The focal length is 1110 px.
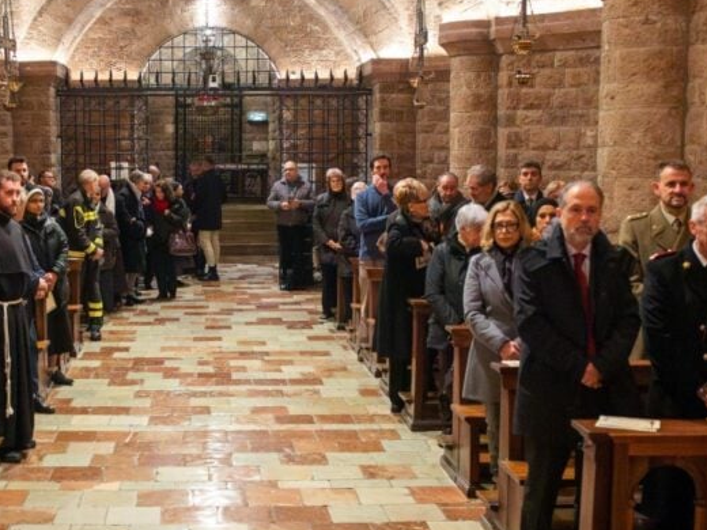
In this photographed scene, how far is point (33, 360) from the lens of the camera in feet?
24.1

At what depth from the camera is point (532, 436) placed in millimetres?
4939

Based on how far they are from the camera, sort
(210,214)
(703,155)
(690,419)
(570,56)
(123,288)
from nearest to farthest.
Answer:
(690,419) < (703,155) < (570,56) < (123,288) < (210,214)

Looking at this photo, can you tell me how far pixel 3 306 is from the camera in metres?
6.60

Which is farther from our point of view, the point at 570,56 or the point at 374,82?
the point at 374,82

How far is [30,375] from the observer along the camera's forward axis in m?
7.20

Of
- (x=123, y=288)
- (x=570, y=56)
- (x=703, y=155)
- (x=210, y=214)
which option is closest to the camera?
(x=703, y=155)

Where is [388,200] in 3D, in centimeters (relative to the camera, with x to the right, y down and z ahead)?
(32, -63, 1099)

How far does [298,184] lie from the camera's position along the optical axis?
1534 cm

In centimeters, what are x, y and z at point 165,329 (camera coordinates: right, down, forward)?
(-212, 73, 1233)

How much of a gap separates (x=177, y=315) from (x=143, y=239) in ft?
4.97

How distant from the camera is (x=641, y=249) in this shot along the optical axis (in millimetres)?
6488

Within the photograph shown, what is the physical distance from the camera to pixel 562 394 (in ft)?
16.0

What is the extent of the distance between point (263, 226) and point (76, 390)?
12.6m

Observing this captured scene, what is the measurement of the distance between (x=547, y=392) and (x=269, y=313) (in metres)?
8.93

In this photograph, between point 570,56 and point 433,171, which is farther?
point 433,171

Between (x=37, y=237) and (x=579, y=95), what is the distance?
6.00 metres

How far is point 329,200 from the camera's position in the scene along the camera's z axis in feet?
40.9

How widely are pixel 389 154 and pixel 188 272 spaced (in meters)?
3.83

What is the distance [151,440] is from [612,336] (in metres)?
3.76

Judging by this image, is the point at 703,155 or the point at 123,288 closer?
the point at 703,155

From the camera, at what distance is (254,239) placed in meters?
21.1

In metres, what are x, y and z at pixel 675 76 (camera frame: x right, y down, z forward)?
(2.07, -1.22, 7.57)
